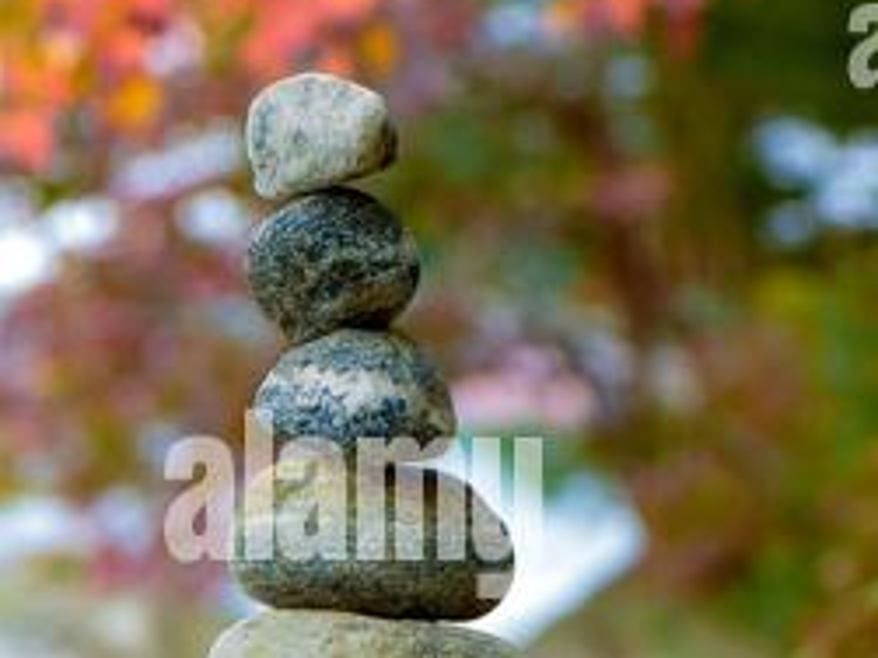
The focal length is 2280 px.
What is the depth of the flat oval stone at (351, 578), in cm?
300.0
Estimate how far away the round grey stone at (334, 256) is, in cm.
307.8
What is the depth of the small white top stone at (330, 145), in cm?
303.9
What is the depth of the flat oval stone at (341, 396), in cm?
303.5
